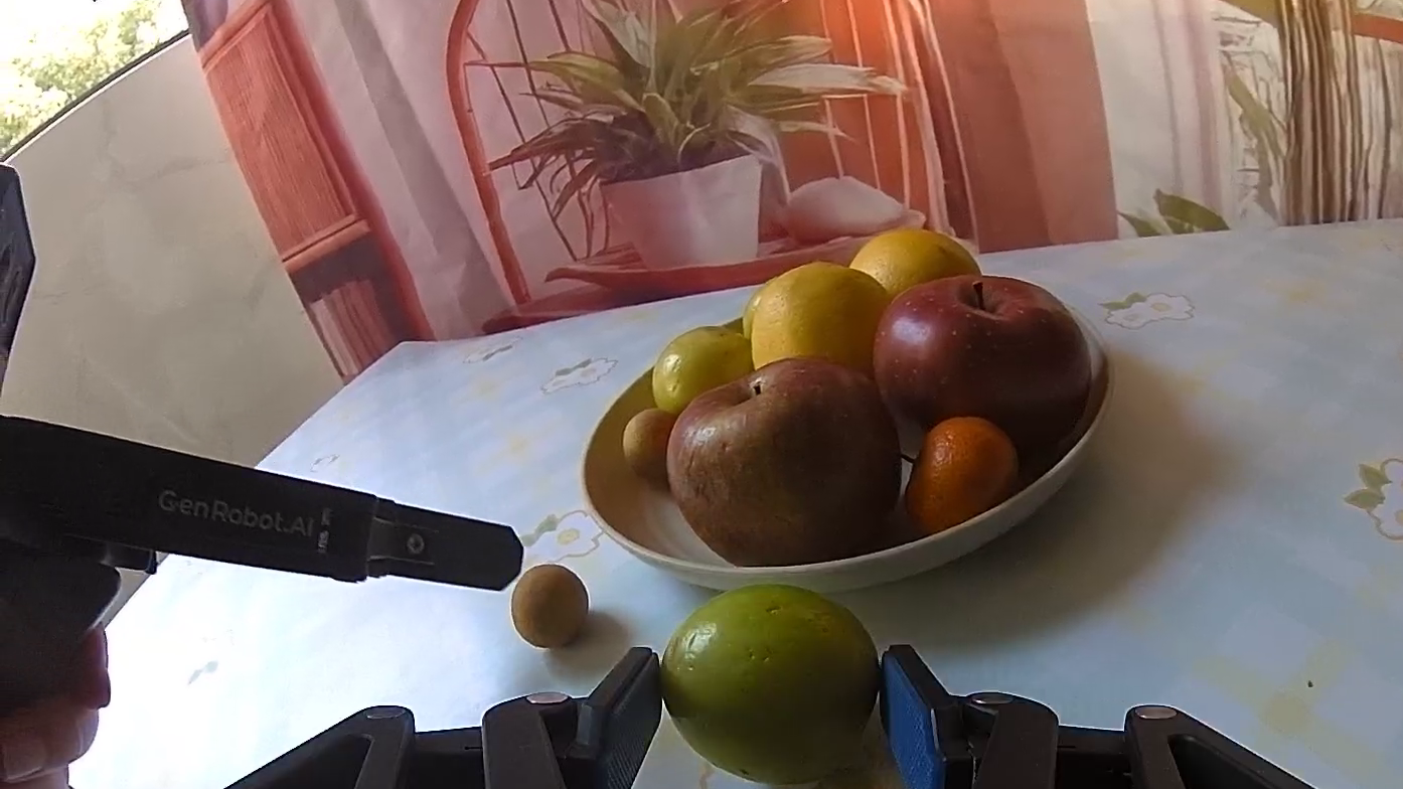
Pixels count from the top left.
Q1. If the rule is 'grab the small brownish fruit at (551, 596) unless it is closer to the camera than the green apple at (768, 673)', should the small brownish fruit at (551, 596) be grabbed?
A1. yes

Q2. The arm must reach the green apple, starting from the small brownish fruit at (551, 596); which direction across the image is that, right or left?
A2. right

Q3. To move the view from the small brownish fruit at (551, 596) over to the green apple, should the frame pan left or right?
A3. right

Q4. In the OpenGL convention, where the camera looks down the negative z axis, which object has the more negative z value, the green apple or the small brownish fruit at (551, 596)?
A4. the small brownish fruit

